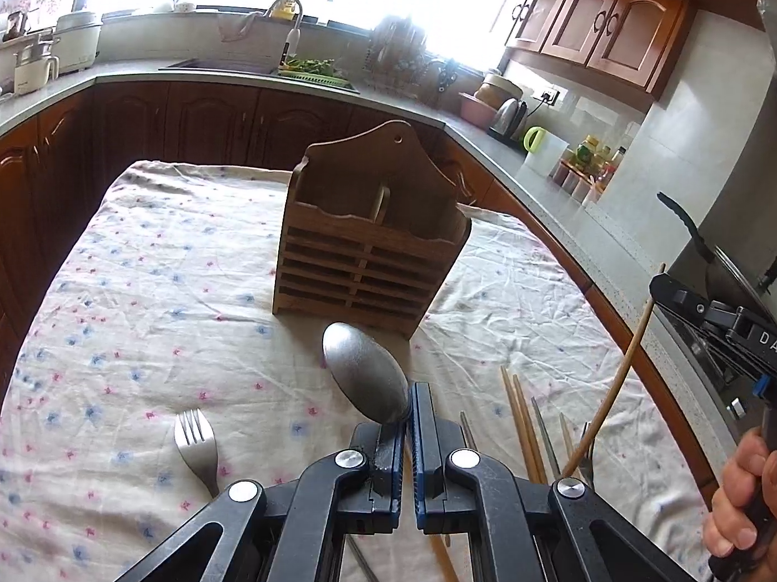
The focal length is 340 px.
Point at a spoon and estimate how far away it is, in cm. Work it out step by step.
Location: (365, 371)
Opposite edges: (343, 392), (390, 353)
Apparent size = √((390 − 343)² + (392 − 353)²) = 61 px
True size ≈ 1.8 cm
Distance from the camera = focal length × true size / apparent size = 340 × 1.8 / 61 = 10.0 cm
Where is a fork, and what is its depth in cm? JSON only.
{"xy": [193, 433], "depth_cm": 18.8}
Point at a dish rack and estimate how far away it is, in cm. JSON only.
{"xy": [375, 231], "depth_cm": 25.7}
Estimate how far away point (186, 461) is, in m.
0.171
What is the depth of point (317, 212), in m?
0.243
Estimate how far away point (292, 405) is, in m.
0.245
